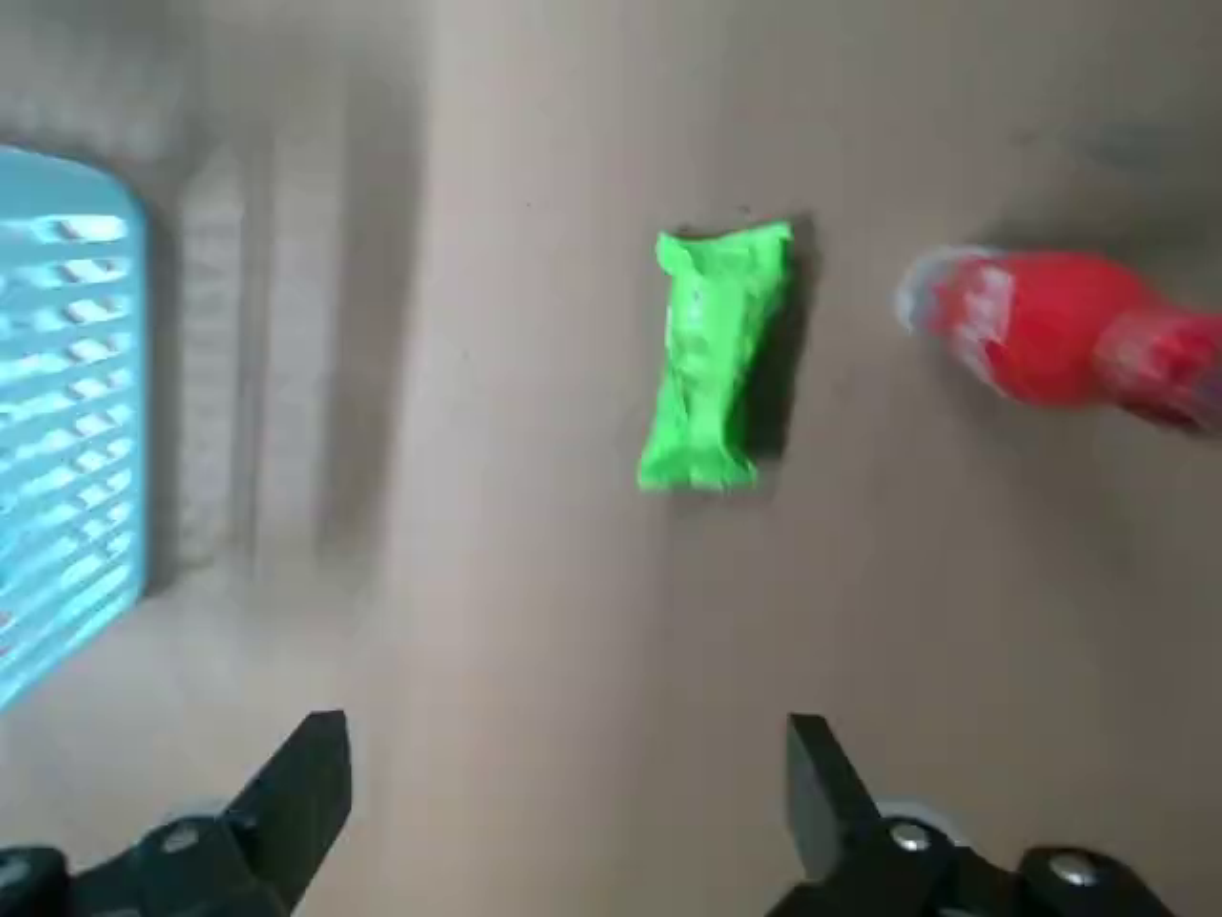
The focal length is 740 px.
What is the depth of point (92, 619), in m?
0.38
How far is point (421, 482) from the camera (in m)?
0.38
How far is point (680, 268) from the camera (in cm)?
32.3
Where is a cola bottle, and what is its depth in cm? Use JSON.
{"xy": [1070, 354], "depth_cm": 22.1}
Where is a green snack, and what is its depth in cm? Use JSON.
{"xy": [715, 358], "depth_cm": 32.4}
